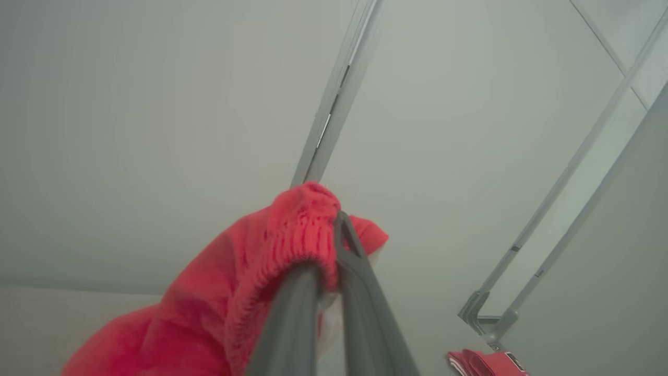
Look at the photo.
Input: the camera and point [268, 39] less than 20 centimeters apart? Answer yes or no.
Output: No
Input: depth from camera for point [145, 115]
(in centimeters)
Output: 46.9 centimeters
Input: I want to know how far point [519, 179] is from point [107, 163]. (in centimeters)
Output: 121.1 centimeters
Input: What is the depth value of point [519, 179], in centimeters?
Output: 94.4 centimeters
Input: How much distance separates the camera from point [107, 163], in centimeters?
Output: 47.7 centimeters
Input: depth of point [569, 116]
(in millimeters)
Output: 901 millimeters
